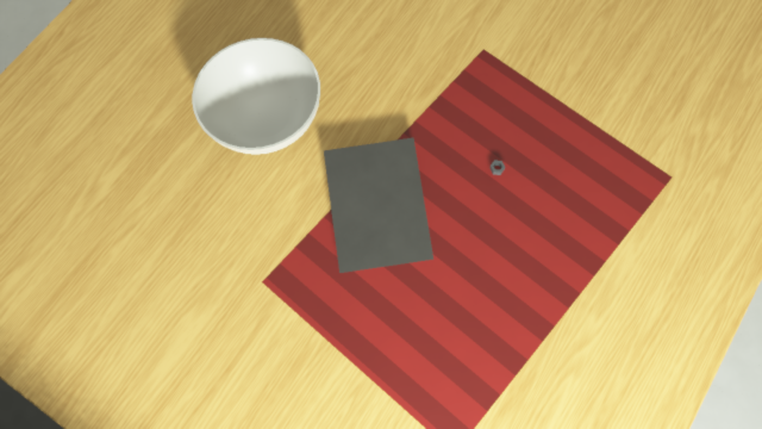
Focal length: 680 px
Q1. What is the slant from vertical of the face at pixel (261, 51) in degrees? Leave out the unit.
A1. 19

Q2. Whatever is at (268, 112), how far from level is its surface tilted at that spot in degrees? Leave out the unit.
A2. 0

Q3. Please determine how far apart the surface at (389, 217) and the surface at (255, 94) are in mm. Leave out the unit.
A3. 254

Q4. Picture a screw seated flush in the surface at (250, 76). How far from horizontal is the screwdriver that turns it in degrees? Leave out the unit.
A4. 44

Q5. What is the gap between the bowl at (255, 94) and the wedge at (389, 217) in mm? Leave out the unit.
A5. 33

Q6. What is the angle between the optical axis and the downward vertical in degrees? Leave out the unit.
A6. 21

